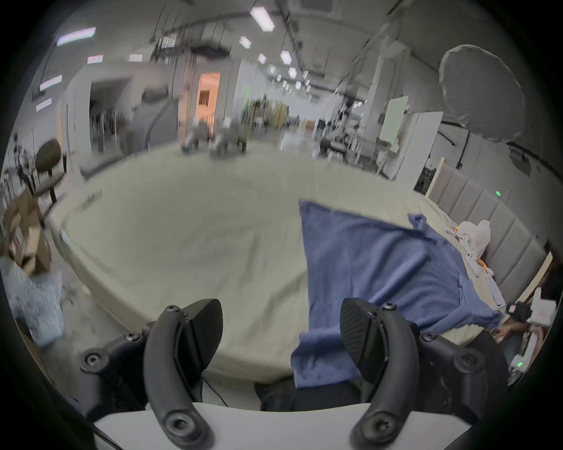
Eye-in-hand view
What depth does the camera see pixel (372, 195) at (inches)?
I'd estimate 26.5 inches.
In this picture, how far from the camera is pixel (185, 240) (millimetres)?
270 millimetres, roughly.
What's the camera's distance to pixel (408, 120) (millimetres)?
Estimated at 2611 millimetres.
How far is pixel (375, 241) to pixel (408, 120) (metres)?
It's about 4.294 metres.
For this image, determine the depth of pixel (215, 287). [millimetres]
I'd estimate 216 millimetres.
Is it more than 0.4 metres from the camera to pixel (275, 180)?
Yes.
